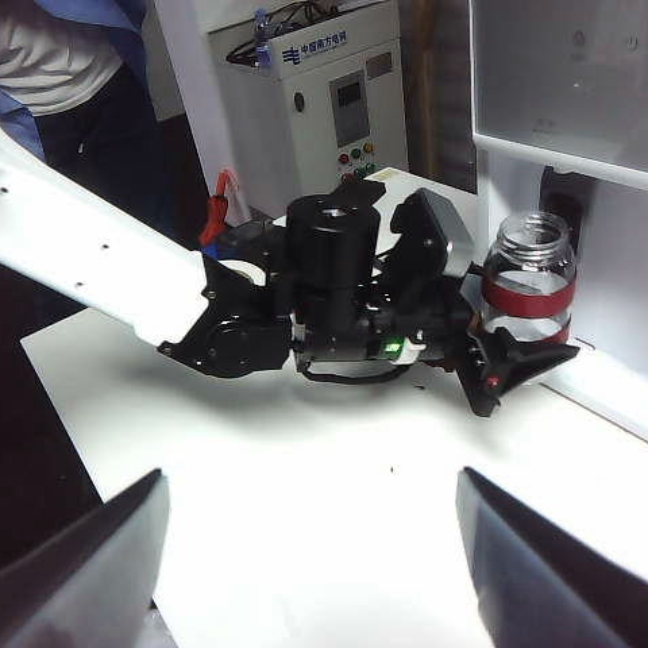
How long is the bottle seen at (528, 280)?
Probably 9.4 cm.
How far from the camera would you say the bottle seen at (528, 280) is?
That's 42.7 cm.
